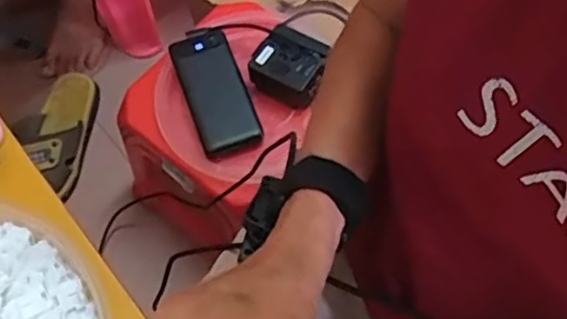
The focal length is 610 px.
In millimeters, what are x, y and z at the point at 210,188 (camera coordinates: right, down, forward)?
(-88, 34, 734)

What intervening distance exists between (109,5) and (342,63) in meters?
0.712

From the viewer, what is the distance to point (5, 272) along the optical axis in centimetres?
42.2

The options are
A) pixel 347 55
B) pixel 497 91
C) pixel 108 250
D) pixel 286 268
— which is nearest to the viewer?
pixel 497 91

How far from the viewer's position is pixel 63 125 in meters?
1.050

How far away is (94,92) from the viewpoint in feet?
3.520

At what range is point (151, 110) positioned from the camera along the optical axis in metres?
0.735

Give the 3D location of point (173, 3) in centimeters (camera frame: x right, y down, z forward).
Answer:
(-23.8, -33.7, 133.0)

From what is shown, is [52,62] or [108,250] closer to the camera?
[108,250]

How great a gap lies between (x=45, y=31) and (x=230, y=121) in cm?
66.9

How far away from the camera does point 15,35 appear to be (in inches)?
46.19

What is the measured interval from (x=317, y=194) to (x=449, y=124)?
0.086 m

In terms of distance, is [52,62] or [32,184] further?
[52,62]

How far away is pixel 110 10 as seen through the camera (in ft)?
3.324

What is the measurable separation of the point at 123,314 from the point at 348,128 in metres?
0.203

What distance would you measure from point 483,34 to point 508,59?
15 millimetres

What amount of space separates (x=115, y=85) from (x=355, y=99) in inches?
31.42

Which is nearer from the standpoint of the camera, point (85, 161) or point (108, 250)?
point (108, 250)

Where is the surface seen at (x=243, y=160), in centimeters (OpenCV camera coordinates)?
(-4.8, 0.1, 72.2)

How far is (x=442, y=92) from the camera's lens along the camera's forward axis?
295 millimetres

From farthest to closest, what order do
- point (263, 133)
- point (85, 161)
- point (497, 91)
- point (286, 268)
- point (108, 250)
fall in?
point (85, 161)
point (108, 250)
point (263, 133)
point (286, 268)
point (497, 91)

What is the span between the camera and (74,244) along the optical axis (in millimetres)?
437

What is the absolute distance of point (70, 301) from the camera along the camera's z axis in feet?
1.369
